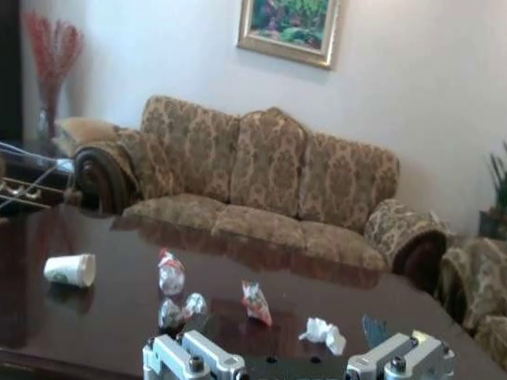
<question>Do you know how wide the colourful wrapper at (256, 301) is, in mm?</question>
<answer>63</answer>
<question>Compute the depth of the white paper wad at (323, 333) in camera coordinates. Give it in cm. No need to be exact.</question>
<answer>85</answer>
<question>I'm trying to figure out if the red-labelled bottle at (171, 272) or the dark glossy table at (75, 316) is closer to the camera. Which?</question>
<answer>dark glossy table</answer>
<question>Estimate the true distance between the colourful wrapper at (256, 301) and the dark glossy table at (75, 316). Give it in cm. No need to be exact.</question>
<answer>47</answer>
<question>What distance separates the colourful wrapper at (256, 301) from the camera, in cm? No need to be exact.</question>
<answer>88</answer>
